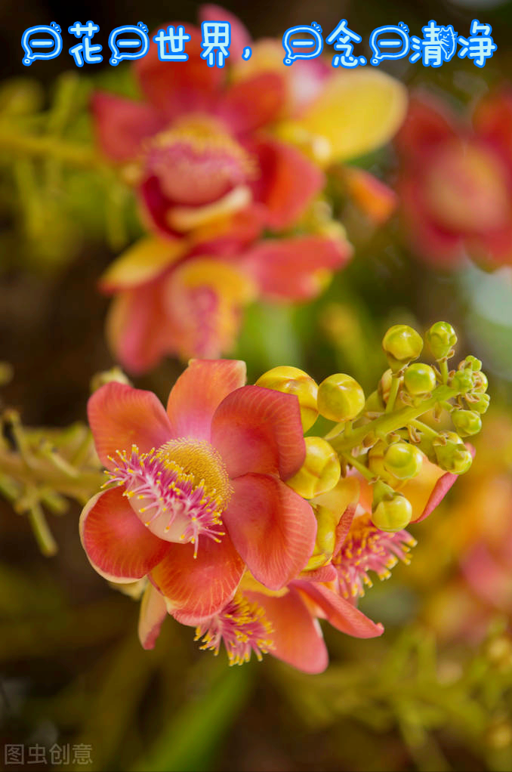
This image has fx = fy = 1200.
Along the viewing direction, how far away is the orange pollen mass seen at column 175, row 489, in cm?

About 44.1 cm from the camera.

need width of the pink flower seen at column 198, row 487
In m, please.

It's about 0.095 m across.

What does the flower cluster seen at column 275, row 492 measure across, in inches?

My estimate is 6.1 in.

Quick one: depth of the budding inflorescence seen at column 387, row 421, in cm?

42.5 cm from the camera.

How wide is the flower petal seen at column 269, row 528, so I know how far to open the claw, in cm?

3.0 cm or so.

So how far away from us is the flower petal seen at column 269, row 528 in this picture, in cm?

Approximately 43.8 cm.

